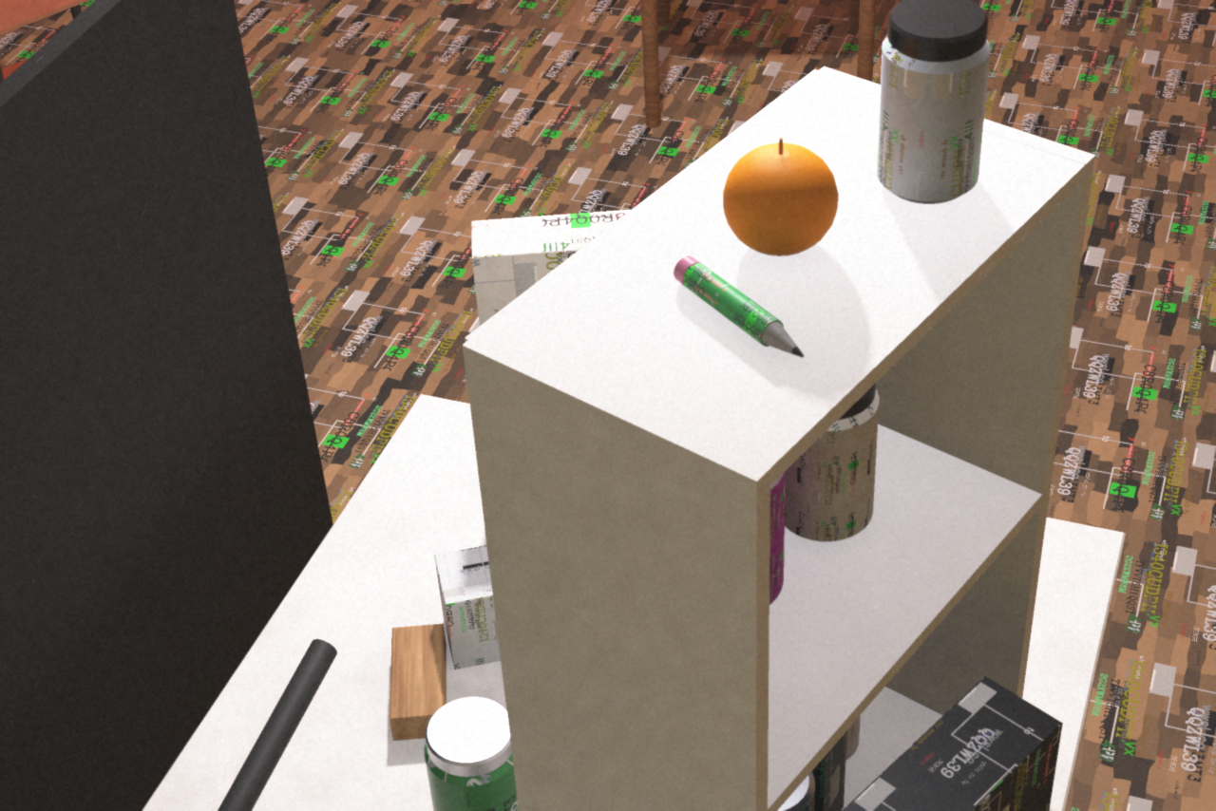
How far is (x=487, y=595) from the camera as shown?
5.123 feet

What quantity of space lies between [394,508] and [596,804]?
0.588 meters

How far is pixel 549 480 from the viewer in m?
1.066

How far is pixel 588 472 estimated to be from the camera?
1.038 meters

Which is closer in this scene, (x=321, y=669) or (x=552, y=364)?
(x=552, y=364)

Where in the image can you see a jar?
[932, 100]

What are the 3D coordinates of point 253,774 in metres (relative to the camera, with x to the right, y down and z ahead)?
(-0.258, 0.268, 1.398)

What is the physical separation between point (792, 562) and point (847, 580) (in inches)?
1.56

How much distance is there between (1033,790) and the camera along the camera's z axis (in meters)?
1.288

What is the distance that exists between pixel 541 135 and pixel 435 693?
6.855ft

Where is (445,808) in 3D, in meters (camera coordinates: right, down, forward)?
(-0.116, 0.287, 1.369)

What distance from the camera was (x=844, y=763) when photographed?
1.426 m

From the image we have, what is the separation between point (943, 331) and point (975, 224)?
19.8cm

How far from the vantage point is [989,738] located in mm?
1265

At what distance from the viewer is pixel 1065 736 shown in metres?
1.521

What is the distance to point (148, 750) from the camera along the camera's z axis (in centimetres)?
178.3

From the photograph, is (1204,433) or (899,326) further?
(1204,433)

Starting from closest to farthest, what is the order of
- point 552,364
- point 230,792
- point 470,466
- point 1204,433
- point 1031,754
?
point 552,364, point 1031,754, point 230,792, point 470,466, point 1204,433
